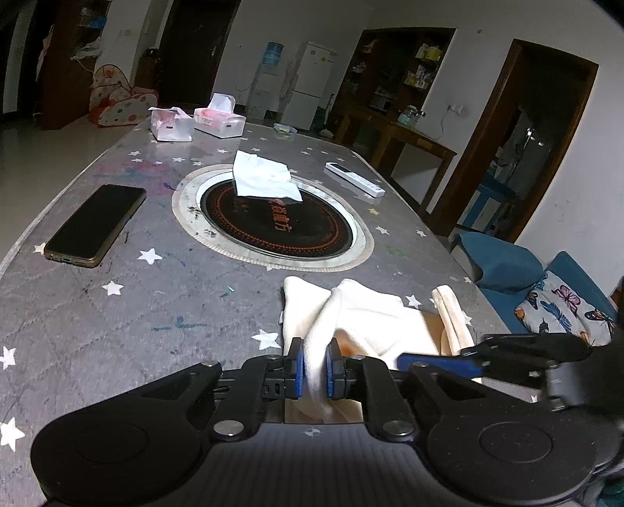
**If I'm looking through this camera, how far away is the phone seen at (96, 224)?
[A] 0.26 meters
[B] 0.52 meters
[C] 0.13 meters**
[A] 0.26 meters

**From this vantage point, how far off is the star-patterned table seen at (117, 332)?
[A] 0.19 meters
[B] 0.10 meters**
[A] 0.19 meters

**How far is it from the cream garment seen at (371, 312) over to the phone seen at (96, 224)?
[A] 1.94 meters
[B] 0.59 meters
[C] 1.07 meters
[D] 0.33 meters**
[D] 0.33 meters

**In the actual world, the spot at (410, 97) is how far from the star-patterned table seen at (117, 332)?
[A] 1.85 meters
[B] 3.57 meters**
[B] 3.57 meters

